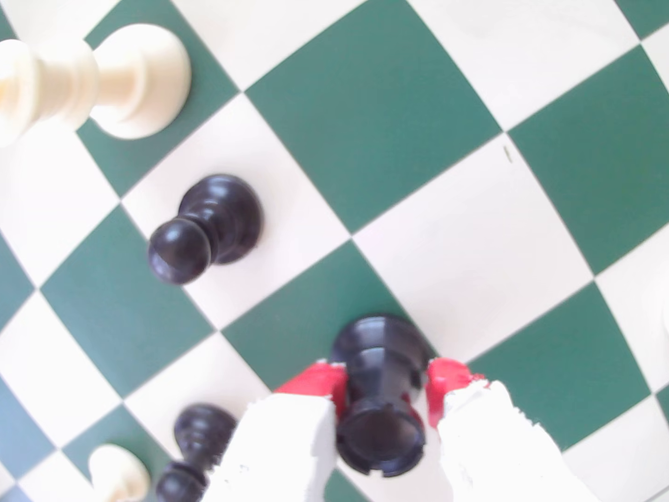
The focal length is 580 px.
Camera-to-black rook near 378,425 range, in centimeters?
8.7cm

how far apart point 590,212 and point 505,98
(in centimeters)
2.9cm

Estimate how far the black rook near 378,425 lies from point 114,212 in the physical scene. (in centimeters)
7.5cm

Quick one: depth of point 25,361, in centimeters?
13.5cm

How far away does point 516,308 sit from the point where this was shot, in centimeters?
11.5cm

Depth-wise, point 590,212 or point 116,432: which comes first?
point 590,212

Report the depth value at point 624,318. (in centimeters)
11.3cm

